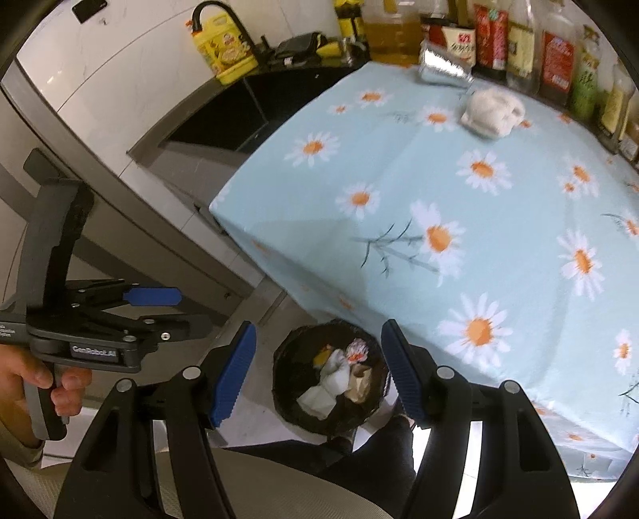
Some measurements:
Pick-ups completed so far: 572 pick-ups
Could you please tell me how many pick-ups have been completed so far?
So far, 572 pick-ups have been completed.
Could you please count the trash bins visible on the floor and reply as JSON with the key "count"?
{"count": 1}
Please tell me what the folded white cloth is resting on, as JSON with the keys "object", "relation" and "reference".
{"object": "white cloth", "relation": "on", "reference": "light blue floral tablecloth"}
The daisy tablecloth at (459, 192) is how far from the sink at (224, 120)? Answer in millimetres. Roughly is fine. Use a full sentence.
The distance of the sink at (224, 120) from the daisy tablecloth at (459, 192) is about 661 mm.
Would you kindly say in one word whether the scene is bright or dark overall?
Bright
Estimate the camera's range to the crumpled white tissue wad at (493, 112). Answer in millimetres. Roughly is fine. Use a full sentence.
In camera coordinates, the crumpled white tissue wad at (493, 112) has a depth of 162 mm.
Camera distance of the daisy tablecloth at (459, 192)? Answer in millimetres. Roughly is fine. Use a full sentence.
Seen from the camera, the daisy tablecloth at (459, 192) lies at a depth of 180 mm.
